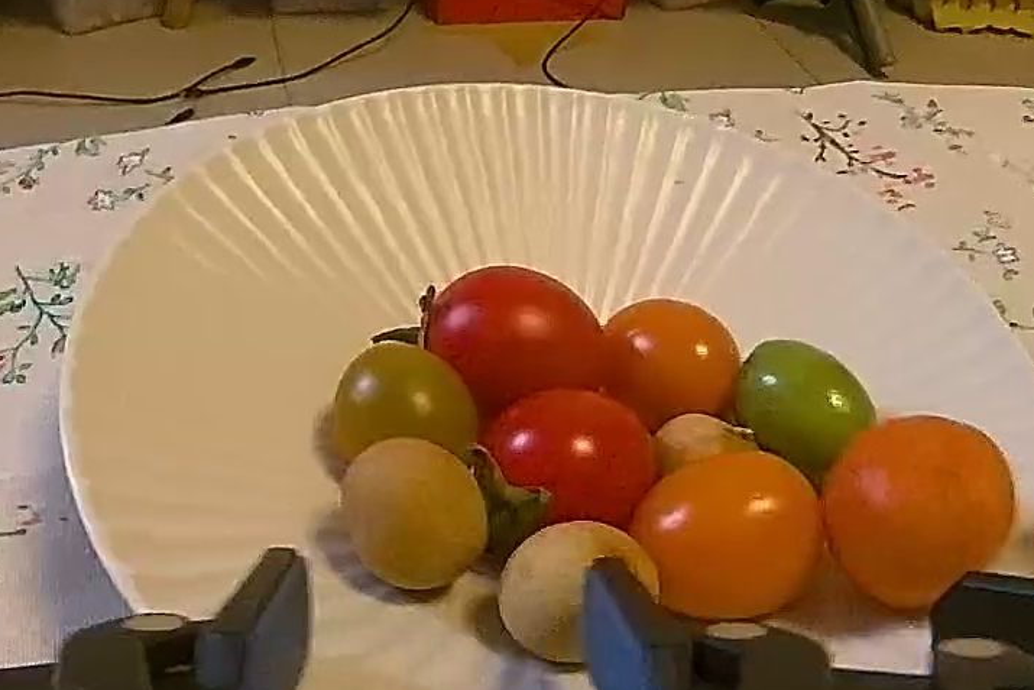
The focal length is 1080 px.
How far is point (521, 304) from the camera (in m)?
0.227
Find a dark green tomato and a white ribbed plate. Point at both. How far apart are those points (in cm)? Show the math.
Dark green tomato: pixel (392, 391), depth ~ 20.9 cm
White ribbed plate: pixel (263, 266), depth ~ 24.5 cm
Gap across the image ~ 4.1 cm
Depth gap = 24.5 - 20.9 = 3.6 cm
Total distance = sqrt(gap across the image**2 + depth gap**2) = sqrt(4.1**2 + 3.6**2) = 5.5 cm
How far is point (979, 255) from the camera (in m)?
0.320
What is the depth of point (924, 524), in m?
0.179
